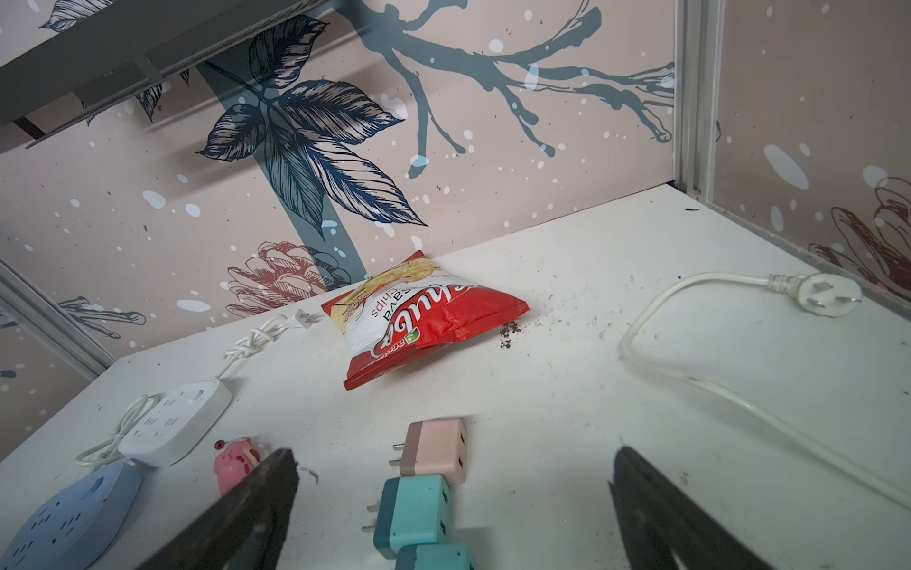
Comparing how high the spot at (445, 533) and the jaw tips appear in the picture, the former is lower.
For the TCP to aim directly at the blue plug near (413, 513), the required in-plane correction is 1.0 in left and 5.4 in down.
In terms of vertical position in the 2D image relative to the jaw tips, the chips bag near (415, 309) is further up.
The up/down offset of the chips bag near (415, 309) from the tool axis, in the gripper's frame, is 3.7 in down.
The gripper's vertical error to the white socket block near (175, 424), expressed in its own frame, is 8.7 in down.
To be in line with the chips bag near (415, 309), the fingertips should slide 1.5 in left.
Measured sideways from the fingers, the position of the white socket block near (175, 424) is 12.7 in left.
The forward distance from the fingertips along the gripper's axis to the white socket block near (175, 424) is 8.0 in.
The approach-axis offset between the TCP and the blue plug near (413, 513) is 2.5 in.
